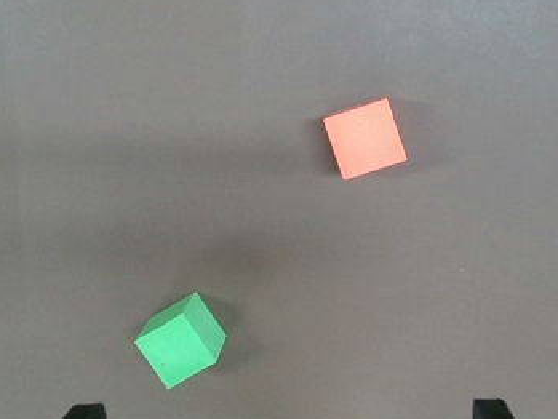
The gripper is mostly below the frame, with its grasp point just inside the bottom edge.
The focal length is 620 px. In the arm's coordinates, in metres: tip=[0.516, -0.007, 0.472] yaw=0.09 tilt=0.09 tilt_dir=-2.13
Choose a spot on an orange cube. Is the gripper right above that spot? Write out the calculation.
Orange cube: pixel (365, 139)
Spot straight below the gripper: (338, 167)
Gap right in the image ≈ 0.024 m
Gap up in the image ≈ 0.026 m
Image right, in the arm's axes = (cos(yaw), sin(yaw)) = (cos(0.09), sin(0.09)) = (0.996, 0.090)
Image up, in the arm's axes = (-sin(yaw), cos(yaw)) = (-0.090, 0.996)
Move = gap right * image right + gap up * image up = 0.024 * (0.996, 0.090) + 0.026 * (-0.090, 0.996) = (0.022, 0.028) m
Goal = tip + move = (0.516, -0.007) + (0.022, 0.028) = (0.538, 0.021) m
Length of the move = sqrt(0.022^2 + 0.028^2) = 0.036 m
Lined up (within 0.02 m)? 0.036 >= 0.02, so no
